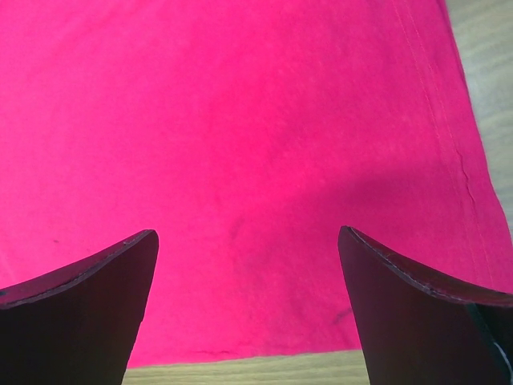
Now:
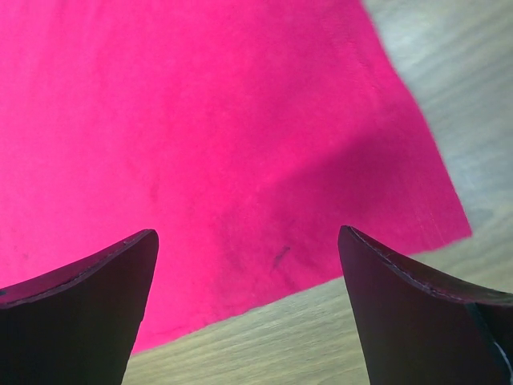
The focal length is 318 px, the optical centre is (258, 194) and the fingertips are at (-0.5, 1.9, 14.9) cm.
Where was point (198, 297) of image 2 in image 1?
[252, 330]
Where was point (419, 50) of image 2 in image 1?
out of view
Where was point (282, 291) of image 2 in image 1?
[337, 345]
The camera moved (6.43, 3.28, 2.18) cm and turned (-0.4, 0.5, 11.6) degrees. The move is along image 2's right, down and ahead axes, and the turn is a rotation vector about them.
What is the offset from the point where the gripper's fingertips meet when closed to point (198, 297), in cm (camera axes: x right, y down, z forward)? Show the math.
Same point in image 1: (252, 330)
Lens distortion: small
With the camera's turn undone = (252, 330) rotated by (0.4, -0.5, -11.6) degrees = (276, 326)
Parallax in x = 276 - 198 = 78 px
Pixels from centre = 276 - 258 = 18 px
Depth = (focal length * move right - pixels from centre * move ahead) / parallax = (318 * 6.43 - 18 * 2.18) / 78 = (2044.74 - 39.24) / 78 = 2005.5 / 78 = 25.7 cm
Right of the camera = (x - centre x) * depth / focal length = (198 - 258) * 25.7 / 318 = -4.8 cm
Down from the camera = (y - centre y) * depth / focal length = (297 - 194) * 25.7 / 318 = 8.3 cm
Offset = (right, down, depth) - fingertips = (-4.8, 8.3, 25.7) - (-0.5, 1.9, 14.9) = (-4.3, 6.4, 10.8) cm
Is that point where the fingertips would close? no
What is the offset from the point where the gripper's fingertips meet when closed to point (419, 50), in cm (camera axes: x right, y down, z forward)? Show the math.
Same point in image 1: out of view, so can't triangulate
Estimated depth: about 16.6 cm
Right of the camera: about 8.6 cm
Down from the camera: about -7.6 cm
Offset = (right, down, depth) - fingertips = (8.6, -7.6, 16.6) - (-0.5, 1.9, 14.9) = (9.1, -9.5, 1.7) cm
Is that point where the fingertips would close? no
